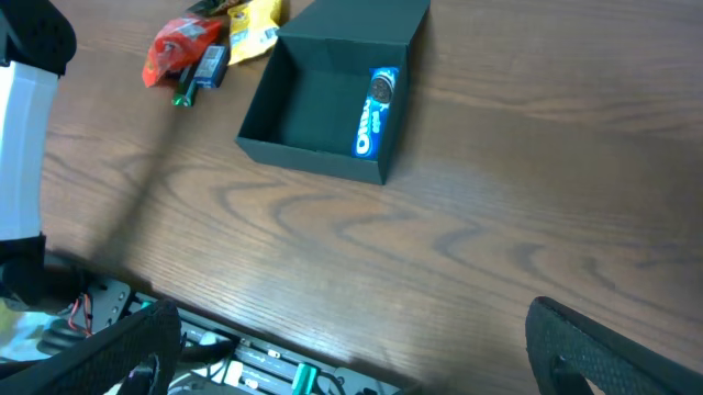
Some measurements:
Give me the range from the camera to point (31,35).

37.0 cm

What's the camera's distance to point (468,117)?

51.2 cm

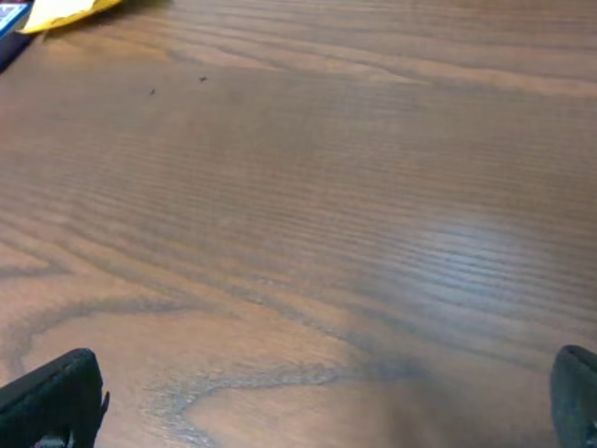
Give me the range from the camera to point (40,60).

39.2 cm

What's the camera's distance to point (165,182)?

28.7 cm

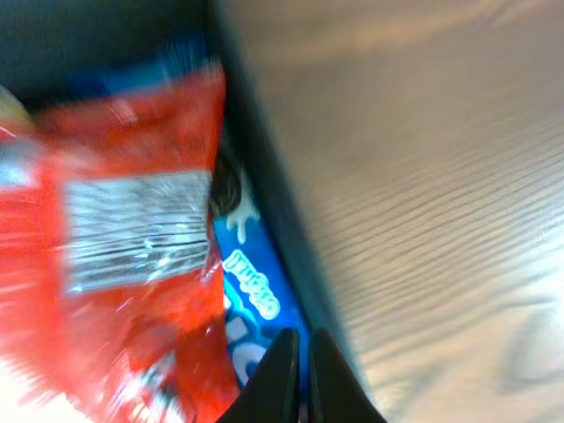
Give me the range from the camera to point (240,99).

19.9 cm

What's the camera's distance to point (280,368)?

7.1 cm

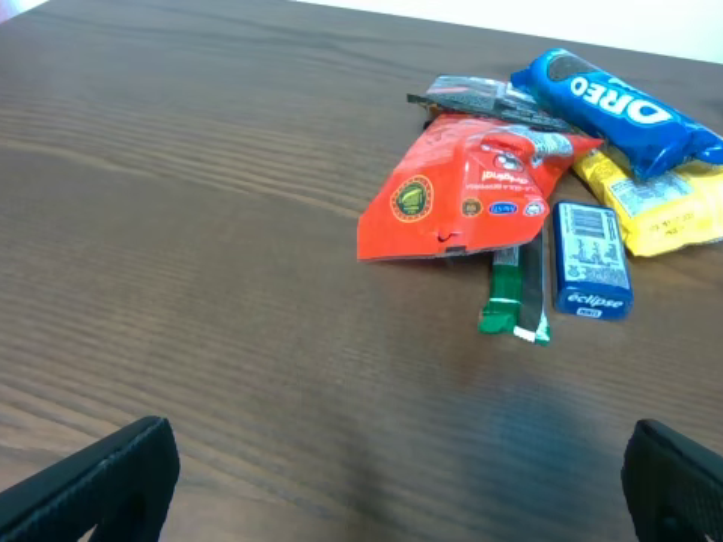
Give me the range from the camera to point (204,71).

46.7 cm

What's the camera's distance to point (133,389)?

24.5 cm

